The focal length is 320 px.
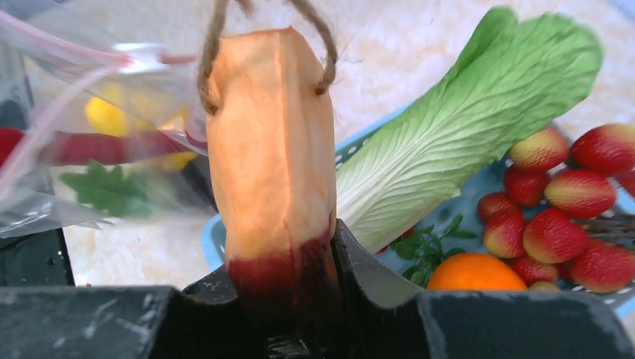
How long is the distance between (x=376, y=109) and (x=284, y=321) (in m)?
0.330

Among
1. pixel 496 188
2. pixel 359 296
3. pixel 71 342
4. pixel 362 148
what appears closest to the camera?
pixel 71 342

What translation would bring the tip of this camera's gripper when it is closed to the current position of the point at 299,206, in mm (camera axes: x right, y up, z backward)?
(0, 15, 72)

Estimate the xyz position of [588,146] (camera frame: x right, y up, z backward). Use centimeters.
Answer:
(19.8, 2.5, -23.4)

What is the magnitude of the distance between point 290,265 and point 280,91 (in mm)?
41

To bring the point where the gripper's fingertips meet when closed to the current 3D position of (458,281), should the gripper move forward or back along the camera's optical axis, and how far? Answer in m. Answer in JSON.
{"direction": "forward", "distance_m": 0.102}

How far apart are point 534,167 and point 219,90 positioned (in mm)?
249

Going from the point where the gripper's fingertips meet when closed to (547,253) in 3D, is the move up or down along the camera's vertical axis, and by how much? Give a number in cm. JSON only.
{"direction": "down", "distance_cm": 3.2}

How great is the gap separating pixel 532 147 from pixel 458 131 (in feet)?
0.197

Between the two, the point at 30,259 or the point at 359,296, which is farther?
the point at 30,259

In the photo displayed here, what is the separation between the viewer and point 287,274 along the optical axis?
0.076 m

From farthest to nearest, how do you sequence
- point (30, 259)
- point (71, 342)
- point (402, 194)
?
point (30, 259)
point (402, 194)
point (71, 342)

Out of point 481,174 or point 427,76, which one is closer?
point 481,174

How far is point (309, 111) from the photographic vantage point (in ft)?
0.280

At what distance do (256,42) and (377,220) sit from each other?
7.22 inches

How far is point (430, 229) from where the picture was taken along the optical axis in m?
0.316

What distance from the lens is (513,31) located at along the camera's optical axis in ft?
0.749

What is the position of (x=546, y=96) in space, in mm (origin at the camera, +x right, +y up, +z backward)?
(159, 59, -223)

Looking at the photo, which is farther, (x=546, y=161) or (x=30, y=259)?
(x=30, y=259)

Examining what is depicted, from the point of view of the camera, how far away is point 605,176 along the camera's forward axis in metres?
0.231

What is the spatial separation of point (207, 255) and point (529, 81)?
0.264 m

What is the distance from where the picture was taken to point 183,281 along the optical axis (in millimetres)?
331

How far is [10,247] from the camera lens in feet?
1.165

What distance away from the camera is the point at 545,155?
9.17 inches

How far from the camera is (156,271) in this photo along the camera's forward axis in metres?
0.337

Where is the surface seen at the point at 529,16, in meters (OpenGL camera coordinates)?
(0.266, 0.207, -0.401)

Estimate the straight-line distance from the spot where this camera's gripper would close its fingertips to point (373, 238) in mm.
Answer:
110
